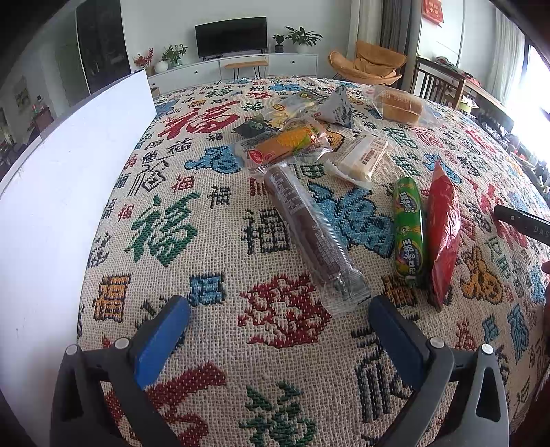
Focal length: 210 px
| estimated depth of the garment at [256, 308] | no garment visible |
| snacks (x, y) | [309, 226] |
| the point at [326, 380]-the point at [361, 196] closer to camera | the point at [326, 380] |
